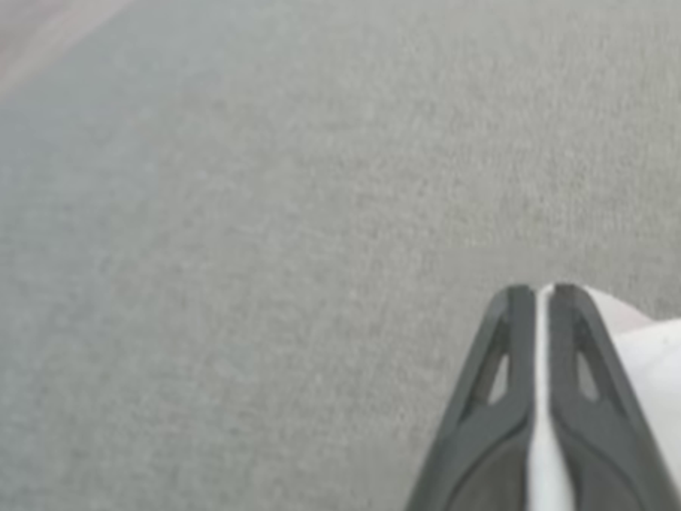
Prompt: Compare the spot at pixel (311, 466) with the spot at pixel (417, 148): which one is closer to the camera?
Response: spot at pixel (311, 466)

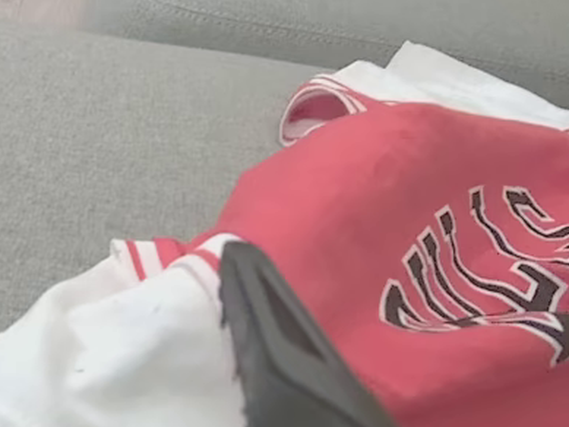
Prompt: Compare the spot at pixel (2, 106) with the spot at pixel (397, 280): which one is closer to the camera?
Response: spot at pixel (397, 280)

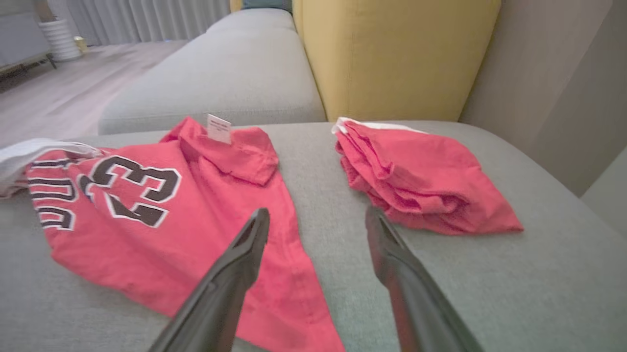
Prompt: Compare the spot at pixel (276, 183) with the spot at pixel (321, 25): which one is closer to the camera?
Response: spot at pixel (276, 183)

